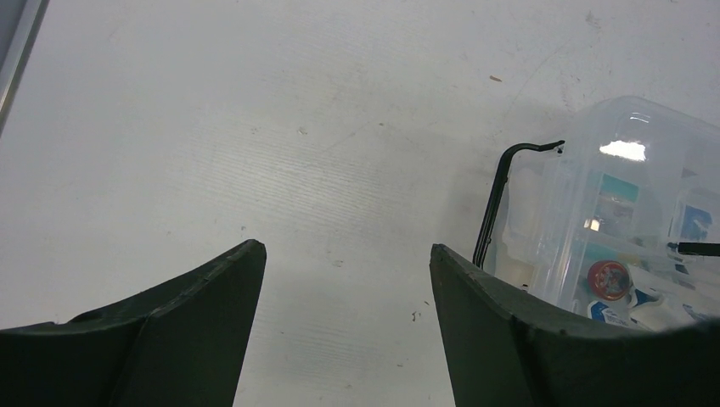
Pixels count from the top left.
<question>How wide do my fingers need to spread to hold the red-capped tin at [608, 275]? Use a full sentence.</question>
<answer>The real-world width of the red-capped tin at [608, 275] is close to 2.6 cm.</answer>
